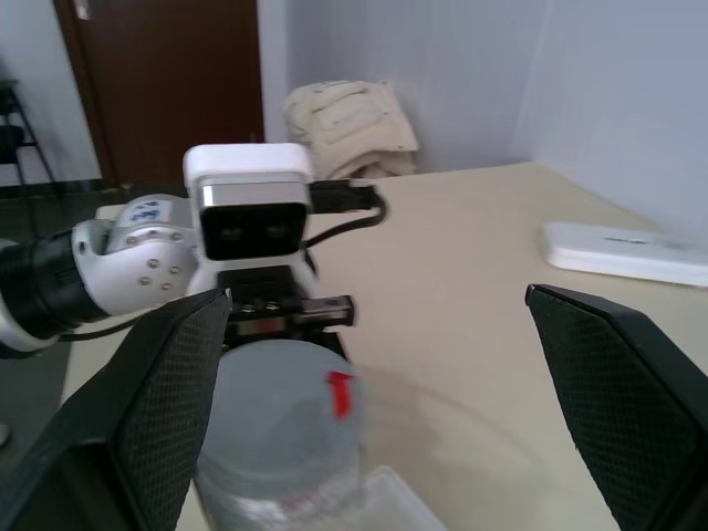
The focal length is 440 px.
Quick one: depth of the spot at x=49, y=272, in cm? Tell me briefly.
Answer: The distance between the lens and the spot at x=49, y=272 is 24.3 cm.
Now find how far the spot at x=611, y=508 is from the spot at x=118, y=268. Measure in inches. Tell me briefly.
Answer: From the spot at x=118, y=268 to the spot at x=611, y=508 it is 9.6 in.
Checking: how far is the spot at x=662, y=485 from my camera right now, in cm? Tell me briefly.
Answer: From the lens, the spot at x=662, y=485 is about 6.1 cm away.
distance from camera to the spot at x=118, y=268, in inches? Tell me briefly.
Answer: Relative to the camera, the spot at x=118, y=268 sits at a depth of 9.5 in.
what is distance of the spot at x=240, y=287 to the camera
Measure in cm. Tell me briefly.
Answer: The spot at x=240, y=287 has a depth from the camera of 18.6 cm.
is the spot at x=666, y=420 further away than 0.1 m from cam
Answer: no
